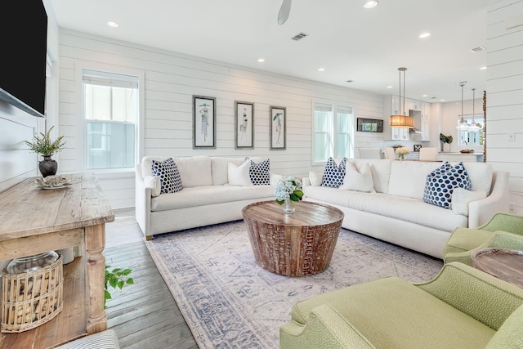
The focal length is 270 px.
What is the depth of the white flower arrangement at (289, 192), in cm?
264.5
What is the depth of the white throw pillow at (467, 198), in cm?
251.6
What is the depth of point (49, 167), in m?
2.127
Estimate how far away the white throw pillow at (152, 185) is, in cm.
335.1
